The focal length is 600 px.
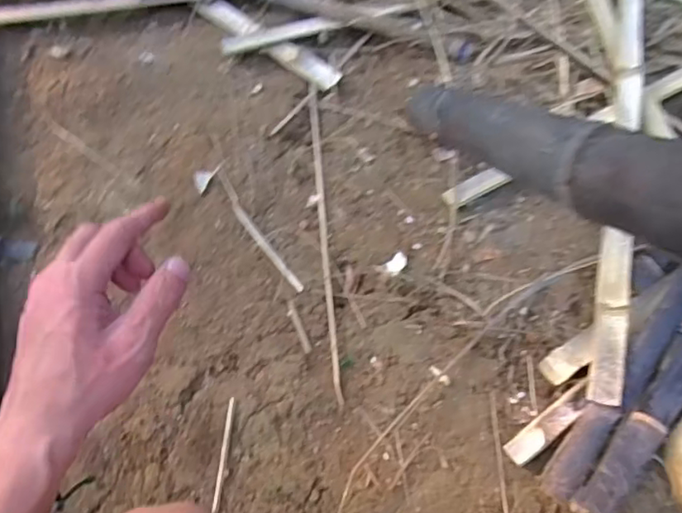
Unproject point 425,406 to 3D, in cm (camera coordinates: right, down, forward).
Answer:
(10.5, 18.8, 74.9)

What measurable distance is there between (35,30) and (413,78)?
0.69m

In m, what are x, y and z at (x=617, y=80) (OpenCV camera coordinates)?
(0.438, -0.278, 0.990)

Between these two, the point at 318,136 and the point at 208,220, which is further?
the point at 318,136

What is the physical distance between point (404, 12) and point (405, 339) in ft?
2.04

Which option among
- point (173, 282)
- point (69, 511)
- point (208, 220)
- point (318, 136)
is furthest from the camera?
point (318, 136)

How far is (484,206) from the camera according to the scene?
0.91m

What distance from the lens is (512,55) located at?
105.1 cm

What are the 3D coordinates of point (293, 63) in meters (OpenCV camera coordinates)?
(-0.080, -0.324, 1.024)

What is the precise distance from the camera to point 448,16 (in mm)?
1081

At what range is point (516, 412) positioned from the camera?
74.8 centimetres

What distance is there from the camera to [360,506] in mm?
686

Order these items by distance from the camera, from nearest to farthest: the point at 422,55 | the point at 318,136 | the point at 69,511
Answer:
the point at 69,511 < the point at 318,136 < the point at 422,55

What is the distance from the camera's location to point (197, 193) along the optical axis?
0.90 m

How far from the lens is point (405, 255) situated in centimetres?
86.0

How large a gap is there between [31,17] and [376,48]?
2.057 ft

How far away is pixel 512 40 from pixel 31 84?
82.1cm

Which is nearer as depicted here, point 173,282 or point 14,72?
point 173,282

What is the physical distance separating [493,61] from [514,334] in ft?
1.62

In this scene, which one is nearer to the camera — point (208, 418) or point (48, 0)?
point (208, 418)

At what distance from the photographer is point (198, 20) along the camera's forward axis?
109.2 cm

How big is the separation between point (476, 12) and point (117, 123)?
2.104 ft

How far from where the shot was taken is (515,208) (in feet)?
2.96
